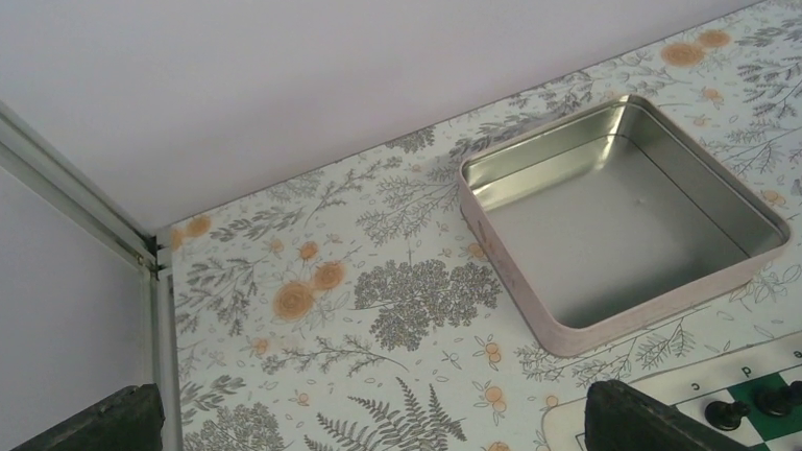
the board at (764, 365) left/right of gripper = right
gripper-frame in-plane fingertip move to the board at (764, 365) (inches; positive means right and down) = (11, 6)
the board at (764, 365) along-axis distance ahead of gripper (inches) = 7
